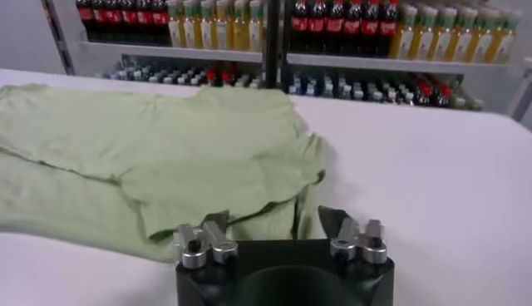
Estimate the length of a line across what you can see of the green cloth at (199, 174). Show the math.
Real size ≈ 35.1 cm
Edges: (12, 171), (319, 176)
Apparent size = √((319 - 12)² + (176 - 171)²) = 307 px
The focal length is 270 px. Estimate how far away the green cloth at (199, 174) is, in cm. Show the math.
Distance = focal length × real size / apparent size = 270 × 35.1 / 307 = 30.9 cm
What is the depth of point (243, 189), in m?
0.292
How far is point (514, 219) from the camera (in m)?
0.276
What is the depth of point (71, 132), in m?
0.391
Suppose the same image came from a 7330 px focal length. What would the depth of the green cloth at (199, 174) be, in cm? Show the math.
Distance = focal length × real size / apparent size = 7330 × 35.1 / 307 = 838.1 cm
